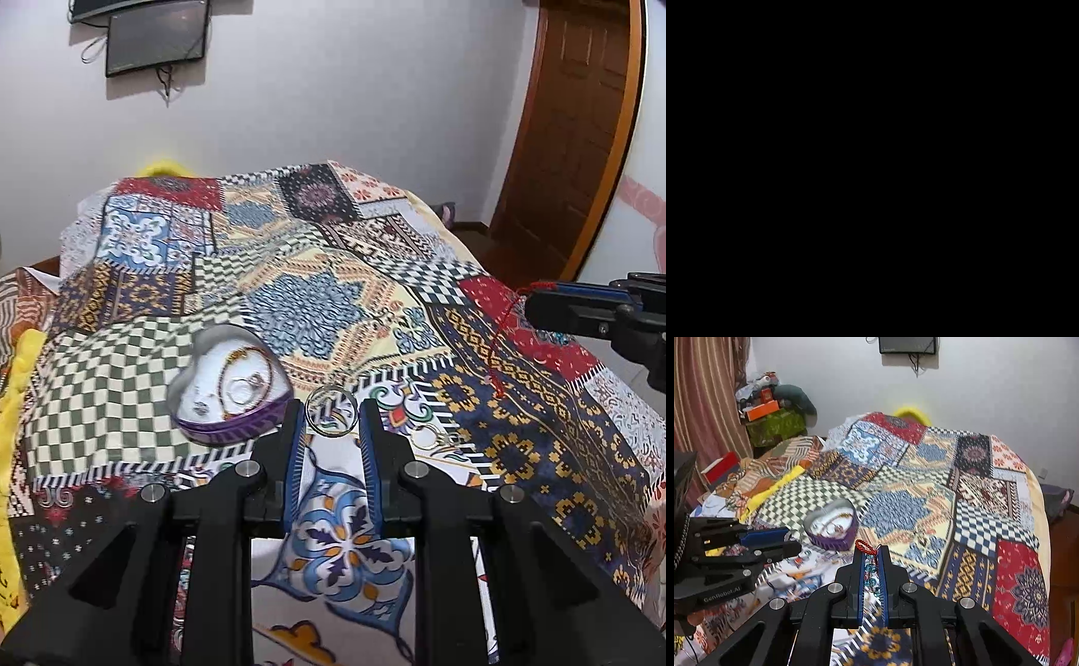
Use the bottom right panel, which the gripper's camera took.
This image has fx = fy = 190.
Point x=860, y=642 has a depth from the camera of 15.5cm.
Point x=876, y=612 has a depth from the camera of 18.7cm.
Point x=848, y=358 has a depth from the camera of 113.4cm.
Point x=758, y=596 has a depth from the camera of 20.4cm.
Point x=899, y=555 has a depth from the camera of 25.3cm.
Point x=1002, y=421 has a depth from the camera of 102.7cm.
